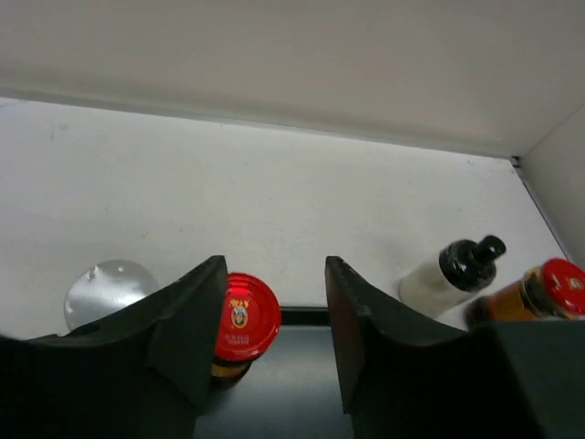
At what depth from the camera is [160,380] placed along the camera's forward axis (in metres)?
0.08

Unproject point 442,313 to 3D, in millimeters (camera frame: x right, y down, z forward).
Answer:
(199, 112, 449)

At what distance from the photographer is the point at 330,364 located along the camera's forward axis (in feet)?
1.30

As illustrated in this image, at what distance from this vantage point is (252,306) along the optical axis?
0.880ft

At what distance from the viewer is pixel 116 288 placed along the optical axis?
235 mm

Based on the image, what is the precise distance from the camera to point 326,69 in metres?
0.53

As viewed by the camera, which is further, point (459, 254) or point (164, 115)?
point (164, 115)

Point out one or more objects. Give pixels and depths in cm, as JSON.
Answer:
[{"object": "black-capped bottle", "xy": [452, 275], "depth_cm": 38.5}, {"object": "black tray", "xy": [292, 383], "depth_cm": 37.6}, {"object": "white table", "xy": [274, 182], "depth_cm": 51.9}, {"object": "silver-capped jar", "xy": [111, 284], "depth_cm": 23.5}, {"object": "red-capped jar", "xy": [246, 315], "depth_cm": 26.3}]

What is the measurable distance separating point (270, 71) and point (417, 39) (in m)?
0.21

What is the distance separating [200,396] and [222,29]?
0.47 meters

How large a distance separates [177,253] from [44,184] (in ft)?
0.60

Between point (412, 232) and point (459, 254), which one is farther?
point (412, 232)

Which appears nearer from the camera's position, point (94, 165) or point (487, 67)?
point (94, 165)

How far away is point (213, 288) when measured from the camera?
12.7cm

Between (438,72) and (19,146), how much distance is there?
23.66 inches

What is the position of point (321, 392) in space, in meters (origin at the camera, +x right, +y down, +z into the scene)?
(0.038, 0.179, 0.378)

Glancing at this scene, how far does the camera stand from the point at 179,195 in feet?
1.53

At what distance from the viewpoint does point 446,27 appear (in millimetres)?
488
